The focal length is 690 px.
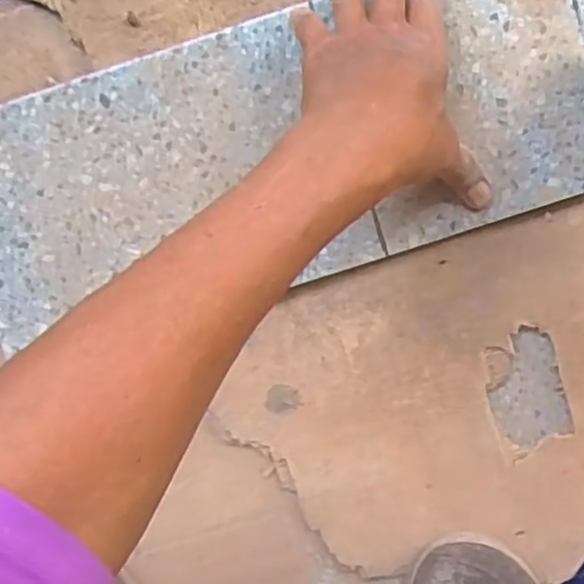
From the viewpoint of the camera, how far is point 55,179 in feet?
1.664

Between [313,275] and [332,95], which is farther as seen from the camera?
[313,275]

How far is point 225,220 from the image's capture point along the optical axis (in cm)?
31.0

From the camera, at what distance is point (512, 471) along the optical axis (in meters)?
0.469

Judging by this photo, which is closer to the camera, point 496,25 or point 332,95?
point 332,95

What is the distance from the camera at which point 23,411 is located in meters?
0.253

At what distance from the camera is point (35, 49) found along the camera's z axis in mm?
524

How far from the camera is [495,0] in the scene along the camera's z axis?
435mm

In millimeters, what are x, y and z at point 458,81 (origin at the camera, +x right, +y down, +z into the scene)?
(111, -139, 443)

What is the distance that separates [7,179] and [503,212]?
0.340 metres

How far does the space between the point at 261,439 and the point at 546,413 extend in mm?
206

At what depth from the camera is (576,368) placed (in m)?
0.457

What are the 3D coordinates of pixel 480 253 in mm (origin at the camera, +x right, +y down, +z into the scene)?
(131, -27, 460)

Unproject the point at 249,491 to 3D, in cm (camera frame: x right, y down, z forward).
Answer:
(-2.8, 14.7, 51.6)

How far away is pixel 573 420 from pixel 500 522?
0.090 m

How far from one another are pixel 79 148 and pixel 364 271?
0.211 metres

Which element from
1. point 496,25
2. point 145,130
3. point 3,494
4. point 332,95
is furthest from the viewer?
point 145,130

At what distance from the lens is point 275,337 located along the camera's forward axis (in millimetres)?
495

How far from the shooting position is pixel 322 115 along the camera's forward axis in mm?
343

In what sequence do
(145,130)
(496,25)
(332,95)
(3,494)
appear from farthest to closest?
(145,130)
(496,25)
(332,95)
(3,494)

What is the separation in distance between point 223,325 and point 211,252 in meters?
0.031

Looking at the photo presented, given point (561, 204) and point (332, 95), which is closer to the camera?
point (332, 95)

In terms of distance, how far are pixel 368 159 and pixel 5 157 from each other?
29.5 centimetres
